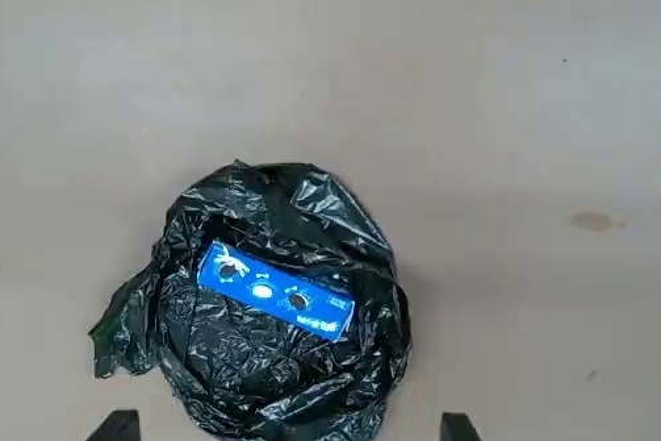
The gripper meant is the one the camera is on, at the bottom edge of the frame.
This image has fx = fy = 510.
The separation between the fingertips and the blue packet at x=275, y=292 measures 424 millimetres.
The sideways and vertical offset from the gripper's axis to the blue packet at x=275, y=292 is 50 millimetres left and 46 millimetres down.
